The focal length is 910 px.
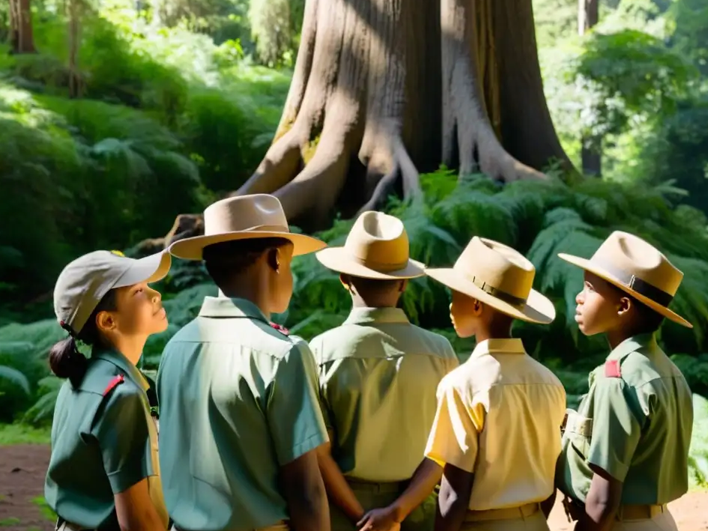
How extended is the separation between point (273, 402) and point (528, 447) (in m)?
0.98

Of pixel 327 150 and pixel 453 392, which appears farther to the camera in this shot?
pixel 327 150

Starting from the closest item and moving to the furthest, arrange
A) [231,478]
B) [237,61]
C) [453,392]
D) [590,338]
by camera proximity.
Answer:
1. [231,478]
2. [453,392]
3. [590,338]
4. [237,61]

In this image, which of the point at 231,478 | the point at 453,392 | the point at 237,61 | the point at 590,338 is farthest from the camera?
the point at 237,61

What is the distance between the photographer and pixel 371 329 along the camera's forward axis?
3256 millimetres

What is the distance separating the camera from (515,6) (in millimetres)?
10248

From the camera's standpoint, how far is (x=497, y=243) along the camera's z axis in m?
3.38

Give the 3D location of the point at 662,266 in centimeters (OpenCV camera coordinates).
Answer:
(110, 0, 324)

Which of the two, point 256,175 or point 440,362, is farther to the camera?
point 256,175

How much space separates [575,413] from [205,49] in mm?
14877

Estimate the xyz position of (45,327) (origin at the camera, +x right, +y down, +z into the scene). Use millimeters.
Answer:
(-2872, 579, 8533)

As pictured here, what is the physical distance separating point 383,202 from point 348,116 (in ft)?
4.04

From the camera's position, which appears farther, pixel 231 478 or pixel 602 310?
pixel 602 310

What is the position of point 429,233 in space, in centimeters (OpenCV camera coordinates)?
(67, -28, 803)

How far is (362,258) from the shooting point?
336cm

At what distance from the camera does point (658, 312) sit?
3220mm

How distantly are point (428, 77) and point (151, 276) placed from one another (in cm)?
747

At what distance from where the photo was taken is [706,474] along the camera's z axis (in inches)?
249

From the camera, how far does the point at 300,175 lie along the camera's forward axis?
371 inches

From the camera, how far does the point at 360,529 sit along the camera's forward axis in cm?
310

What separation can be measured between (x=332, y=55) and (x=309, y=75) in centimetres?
39

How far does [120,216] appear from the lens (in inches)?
470

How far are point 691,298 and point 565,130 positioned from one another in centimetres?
1502
